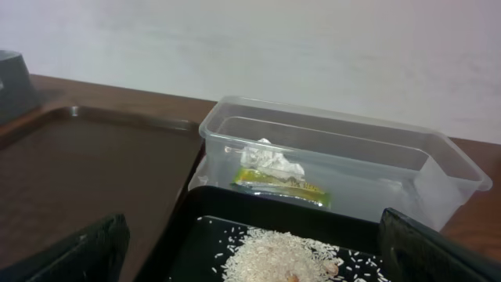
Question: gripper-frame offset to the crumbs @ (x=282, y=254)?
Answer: 3.6 cm right, 15.5 cm down, 12.6 cm forward

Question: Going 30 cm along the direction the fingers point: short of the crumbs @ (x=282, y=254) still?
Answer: no

